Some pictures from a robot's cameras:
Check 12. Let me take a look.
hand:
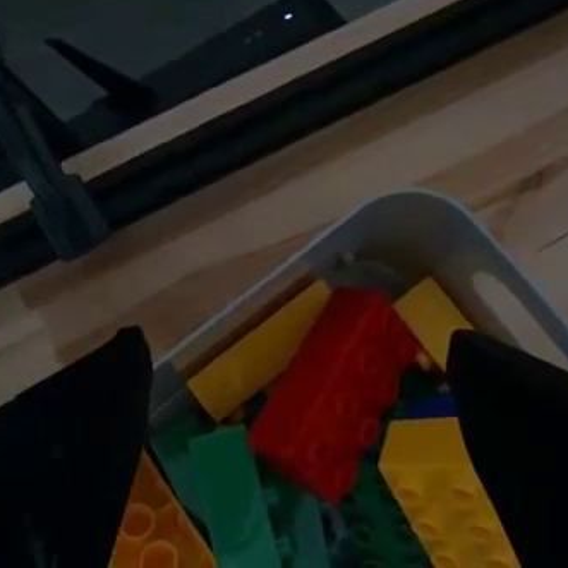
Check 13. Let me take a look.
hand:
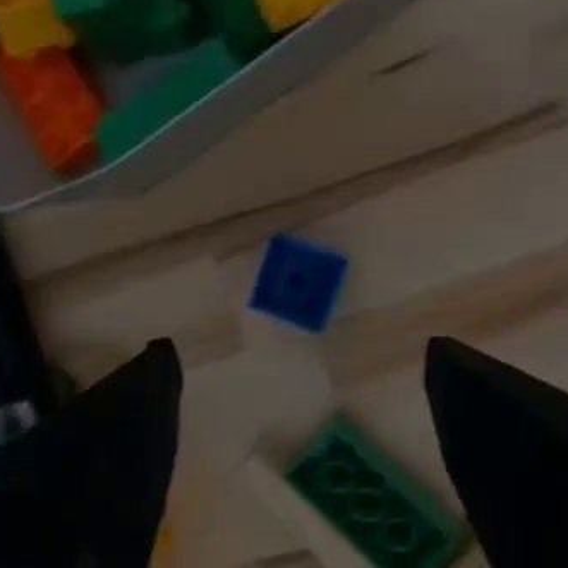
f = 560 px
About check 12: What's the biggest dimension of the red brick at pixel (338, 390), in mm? 65 millimeters.
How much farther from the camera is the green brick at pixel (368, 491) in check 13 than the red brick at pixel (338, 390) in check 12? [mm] 48 millimeters.
